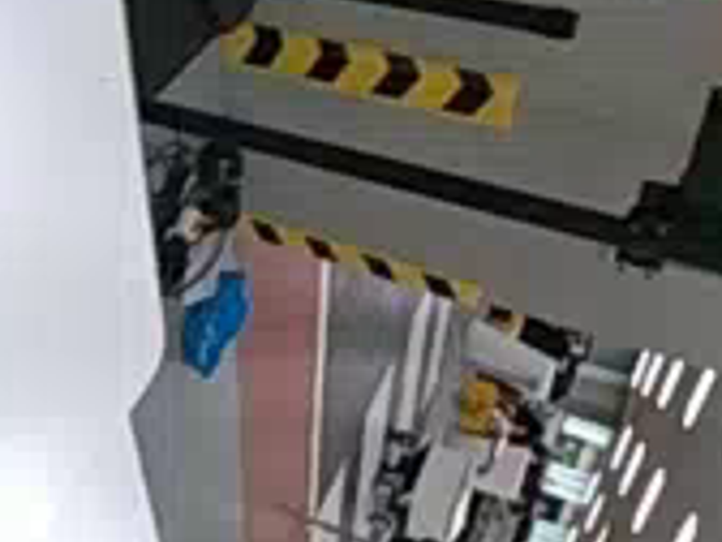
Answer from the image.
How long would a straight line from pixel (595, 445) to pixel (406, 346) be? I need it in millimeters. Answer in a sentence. The real-world distance between pixel (595, 445) and pixel (406, 346) is approximately 6224 millimeters.
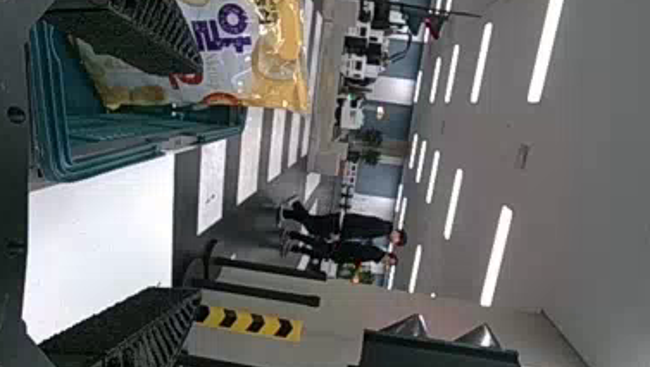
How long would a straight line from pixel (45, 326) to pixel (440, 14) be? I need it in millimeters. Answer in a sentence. The real-world distance between pixel (45, 326) and pixel (440, 14) is approximately 6453 millimeters.
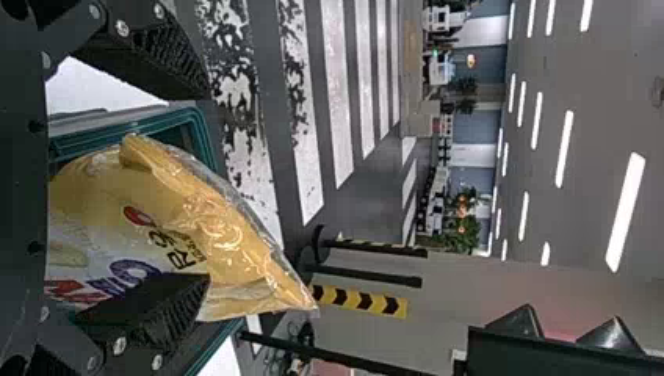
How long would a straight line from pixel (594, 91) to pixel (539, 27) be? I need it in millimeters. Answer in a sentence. The real-world distance between pixel (594, 91) and pixel (539, 27) is approximately 4301 millimeters.
